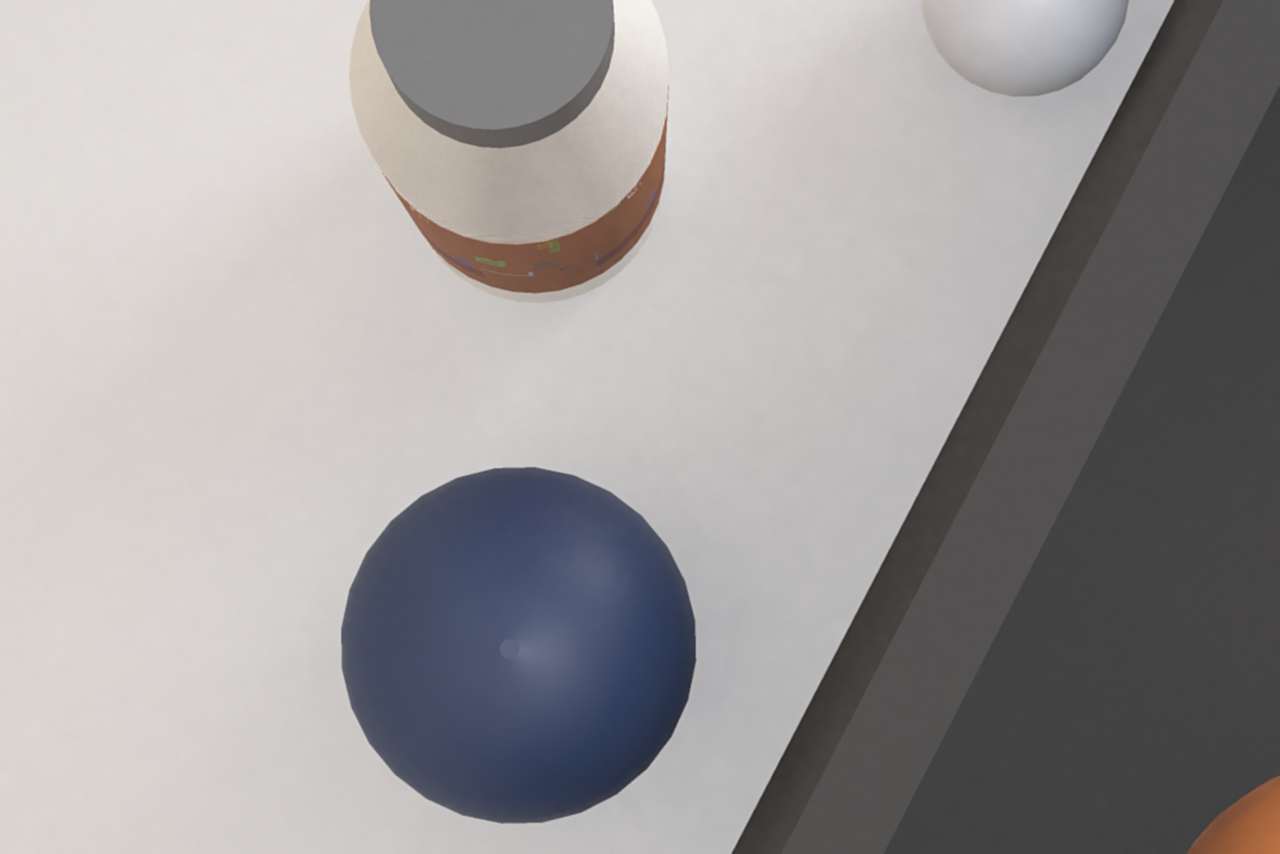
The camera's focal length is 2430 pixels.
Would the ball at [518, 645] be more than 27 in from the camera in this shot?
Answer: nope
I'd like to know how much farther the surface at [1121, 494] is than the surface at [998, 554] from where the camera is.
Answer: 2.9 in
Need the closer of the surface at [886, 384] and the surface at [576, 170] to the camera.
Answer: the surface at [576, 170]
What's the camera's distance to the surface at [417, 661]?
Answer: 14.3 in
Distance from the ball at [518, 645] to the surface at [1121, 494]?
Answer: 4.6 in
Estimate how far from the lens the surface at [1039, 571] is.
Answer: 16.3 in
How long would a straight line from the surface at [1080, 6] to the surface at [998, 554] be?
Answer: 4.0 in
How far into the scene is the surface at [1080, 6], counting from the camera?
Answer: 15.4 in
